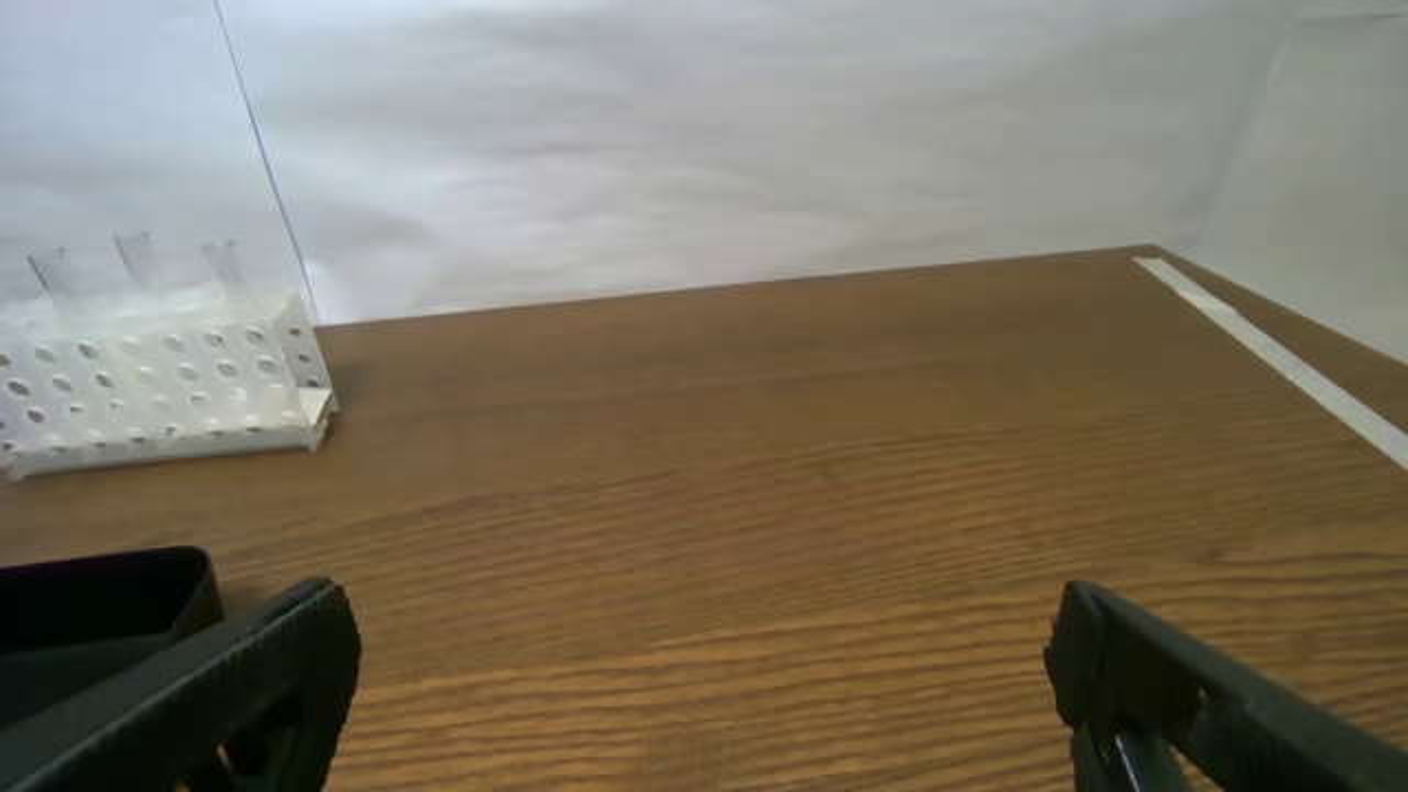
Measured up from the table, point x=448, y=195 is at 4 inches.
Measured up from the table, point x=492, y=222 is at 3 inches.
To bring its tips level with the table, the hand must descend 7 inches.
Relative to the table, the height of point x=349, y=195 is 4 inches.
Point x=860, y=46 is 7 inches above the table.
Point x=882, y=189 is 3 inches above the table.
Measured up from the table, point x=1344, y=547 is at 0 inches.
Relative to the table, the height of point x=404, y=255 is 2 inches.
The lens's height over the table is 10 inches.
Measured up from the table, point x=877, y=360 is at 0 inches.
